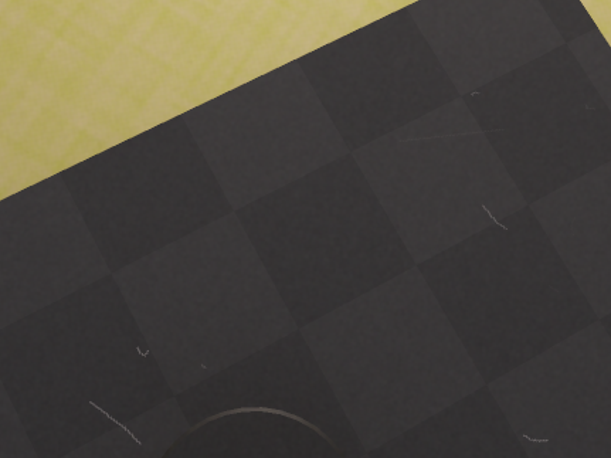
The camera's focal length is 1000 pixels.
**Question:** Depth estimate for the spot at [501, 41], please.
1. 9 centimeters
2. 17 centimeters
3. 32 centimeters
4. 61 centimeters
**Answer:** 3

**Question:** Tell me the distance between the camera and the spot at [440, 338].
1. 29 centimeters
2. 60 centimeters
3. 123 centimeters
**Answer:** 1

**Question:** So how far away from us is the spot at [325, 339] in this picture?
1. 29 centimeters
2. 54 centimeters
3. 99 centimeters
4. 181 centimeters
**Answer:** 1

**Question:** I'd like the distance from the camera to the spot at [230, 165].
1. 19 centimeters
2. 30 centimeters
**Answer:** 2

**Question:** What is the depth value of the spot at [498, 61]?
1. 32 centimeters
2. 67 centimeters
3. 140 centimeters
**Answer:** 1

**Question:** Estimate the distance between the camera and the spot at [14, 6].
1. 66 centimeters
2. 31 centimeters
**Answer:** 2

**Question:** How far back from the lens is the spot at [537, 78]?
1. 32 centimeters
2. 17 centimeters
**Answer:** 1

